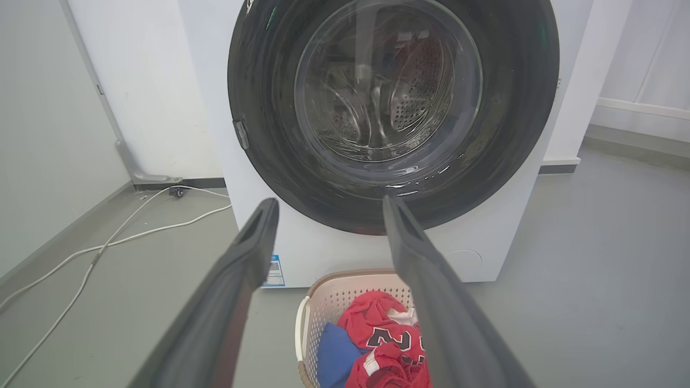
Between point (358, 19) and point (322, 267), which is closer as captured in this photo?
point (358, 19)

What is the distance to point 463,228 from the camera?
1.843 feet

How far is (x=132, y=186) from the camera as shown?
3.818 ft

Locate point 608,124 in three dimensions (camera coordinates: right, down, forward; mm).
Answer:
(1518, -353, 1429)

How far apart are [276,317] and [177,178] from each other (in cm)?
85.8

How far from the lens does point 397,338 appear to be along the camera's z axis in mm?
479

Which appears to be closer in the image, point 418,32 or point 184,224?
point 418,32

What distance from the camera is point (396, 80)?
458 millimetres

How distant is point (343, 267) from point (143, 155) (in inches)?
40.92

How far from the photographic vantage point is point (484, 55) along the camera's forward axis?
374mm

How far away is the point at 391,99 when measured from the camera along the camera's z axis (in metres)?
0.478

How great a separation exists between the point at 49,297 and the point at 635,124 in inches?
105.33

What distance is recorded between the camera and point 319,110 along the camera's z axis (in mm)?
480

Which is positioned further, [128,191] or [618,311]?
[128,191]

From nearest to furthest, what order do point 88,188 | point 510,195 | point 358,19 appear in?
point 358,19 → point 510,195 → point 88,188

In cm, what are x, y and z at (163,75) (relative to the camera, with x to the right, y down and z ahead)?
(-65.8, -40.8, 95.2)

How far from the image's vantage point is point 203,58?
39.9 centimetres

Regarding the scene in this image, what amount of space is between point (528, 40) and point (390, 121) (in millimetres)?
236

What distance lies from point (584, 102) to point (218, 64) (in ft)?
4.267

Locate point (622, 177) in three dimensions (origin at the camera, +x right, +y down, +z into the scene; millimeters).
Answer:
(1230, -40, 1096)

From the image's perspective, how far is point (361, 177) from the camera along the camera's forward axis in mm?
516

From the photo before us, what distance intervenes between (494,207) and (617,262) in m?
0.531

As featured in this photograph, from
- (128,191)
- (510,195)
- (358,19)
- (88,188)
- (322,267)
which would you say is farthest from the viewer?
(128,191)
